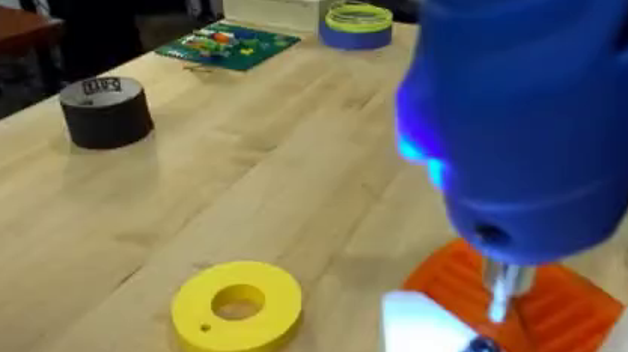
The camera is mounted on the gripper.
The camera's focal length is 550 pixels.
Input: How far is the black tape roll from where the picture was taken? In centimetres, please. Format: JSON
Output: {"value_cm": 57.1}
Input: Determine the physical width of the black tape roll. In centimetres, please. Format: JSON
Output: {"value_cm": 8.2}
